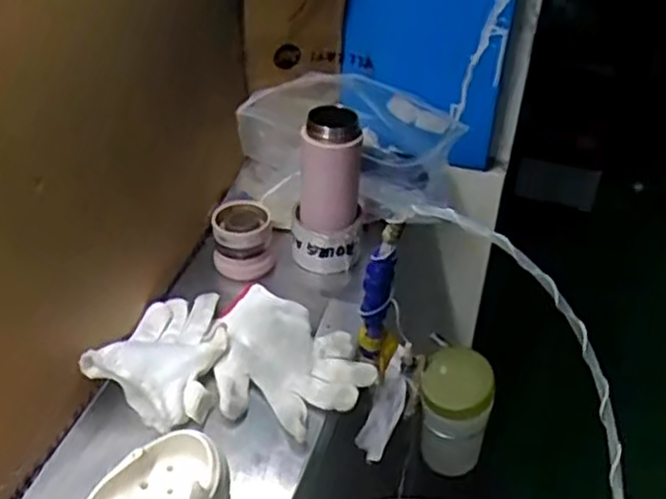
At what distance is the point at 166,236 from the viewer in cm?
78.8

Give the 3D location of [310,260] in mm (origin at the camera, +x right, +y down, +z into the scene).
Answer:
(-26, 13, 815)

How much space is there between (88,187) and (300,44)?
0.36 m

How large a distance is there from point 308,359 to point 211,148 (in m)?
0.31

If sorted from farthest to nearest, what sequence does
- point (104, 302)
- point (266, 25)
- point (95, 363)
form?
point (266, 25)
point (104, 302)
point (95, 363)

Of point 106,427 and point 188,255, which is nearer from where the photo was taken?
point 106,427

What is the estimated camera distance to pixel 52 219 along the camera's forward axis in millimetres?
623

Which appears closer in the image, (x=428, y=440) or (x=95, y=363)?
(x=95, y=363)

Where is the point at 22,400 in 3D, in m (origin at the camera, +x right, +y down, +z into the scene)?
(-0.252, 0.122, 0.578)

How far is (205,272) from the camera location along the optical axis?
2.688 ft

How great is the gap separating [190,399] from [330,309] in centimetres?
19.0

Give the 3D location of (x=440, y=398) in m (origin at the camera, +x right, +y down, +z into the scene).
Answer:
(0.109, 0.151, 0.722)

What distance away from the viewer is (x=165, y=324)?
2.390 ft

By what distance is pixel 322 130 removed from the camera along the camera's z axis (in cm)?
73.3

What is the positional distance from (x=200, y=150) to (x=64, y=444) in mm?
359

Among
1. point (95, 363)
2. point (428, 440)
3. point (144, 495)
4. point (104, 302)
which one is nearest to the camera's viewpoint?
point (144, 495)

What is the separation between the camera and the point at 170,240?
795mm

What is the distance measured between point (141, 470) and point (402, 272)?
766 mm

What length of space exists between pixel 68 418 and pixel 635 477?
1.34 meters

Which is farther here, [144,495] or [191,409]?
[191,409]

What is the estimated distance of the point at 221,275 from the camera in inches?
32.22

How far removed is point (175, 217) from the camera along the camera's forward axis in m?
0.81

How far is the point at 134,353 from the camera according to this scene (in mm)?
658
